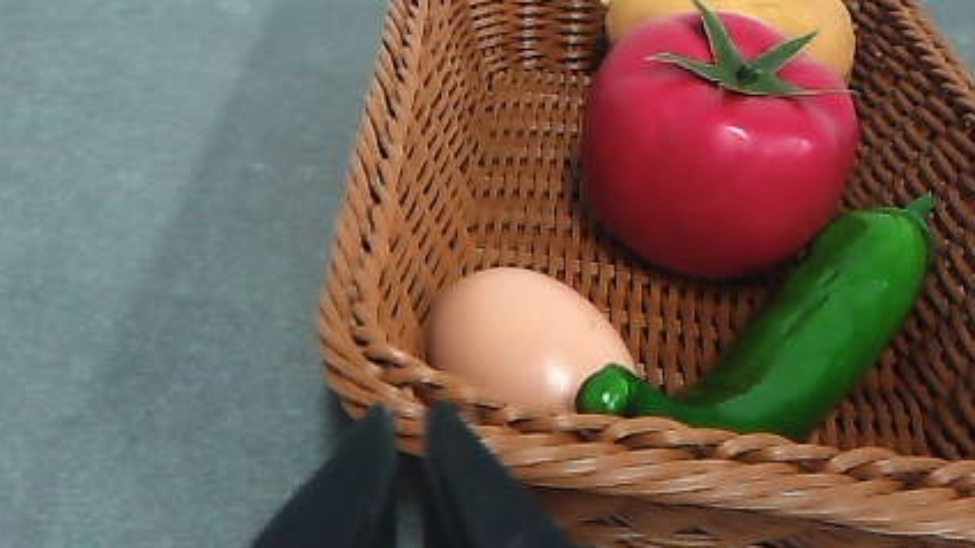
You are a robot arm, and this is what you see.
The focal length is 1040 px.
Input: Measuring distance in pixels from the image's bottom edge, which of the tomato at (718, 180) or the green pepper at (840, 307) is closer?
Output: The green pepper
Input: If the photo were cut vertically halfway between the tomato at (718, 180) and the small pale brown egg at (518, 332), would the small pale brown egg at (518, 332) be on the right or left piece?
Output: Left
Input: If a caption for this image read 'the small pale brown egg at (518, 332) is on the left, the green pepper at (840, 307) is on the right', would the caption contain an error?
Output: No
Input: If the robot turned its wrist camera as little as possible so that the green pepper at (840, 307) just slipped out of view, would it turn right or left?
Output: Left
